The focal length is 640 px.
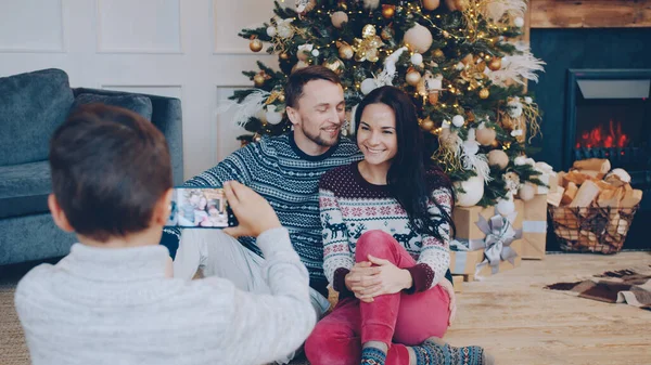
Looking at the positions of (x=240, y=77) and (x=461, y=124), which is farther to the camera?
(x=240, y=77)

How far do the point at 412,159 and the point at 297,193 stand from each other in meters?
0.36

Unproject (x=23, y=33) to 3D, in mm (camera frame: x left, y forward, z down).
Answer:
(1535, 3232, -761)

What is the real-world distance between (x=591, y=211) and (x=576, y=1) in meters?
1.07

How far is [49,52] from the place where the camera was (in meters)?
3.26

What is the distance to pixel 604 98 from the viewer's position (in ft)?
10.6

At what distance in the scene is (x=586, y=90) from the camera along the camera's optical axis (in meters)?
3.22

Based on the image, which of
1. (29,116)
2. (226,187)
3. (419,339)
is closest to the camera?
(226,187)

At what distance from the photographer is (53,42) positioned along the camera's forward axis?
327 cm

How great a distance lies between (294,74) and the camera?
2.01 meters

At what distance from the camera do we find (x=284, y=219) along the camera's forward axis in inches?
75.6

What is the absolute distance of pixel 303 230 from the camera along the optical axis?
6.30 ft

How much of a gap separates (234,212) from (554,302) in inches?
61.6

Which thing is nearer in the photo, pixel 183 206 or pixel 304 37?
pixel 183 206

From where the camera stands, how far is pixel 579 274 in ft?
8.43

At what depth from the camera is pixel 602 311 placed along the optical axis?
213 cm

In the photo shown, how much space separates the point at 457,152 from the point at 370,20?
600 mm

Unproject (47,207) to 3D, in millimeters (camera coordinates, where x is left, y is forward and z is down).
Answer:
(1044, 2387, 94)

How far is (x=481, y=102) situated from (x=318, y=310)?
1095mm

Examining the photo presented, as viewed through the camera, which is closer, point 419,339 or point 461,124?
point 419,339

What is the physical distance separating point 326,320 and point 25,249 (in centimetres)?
131

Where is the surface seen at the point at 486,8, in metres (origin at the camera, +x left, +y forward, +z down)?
(-0.63, 2.47, -0.68)

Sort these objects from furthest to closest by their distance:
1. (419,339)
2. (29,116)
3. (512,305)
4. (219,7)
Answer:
(219,7) → (29,116) → (512,305) → (419,339)
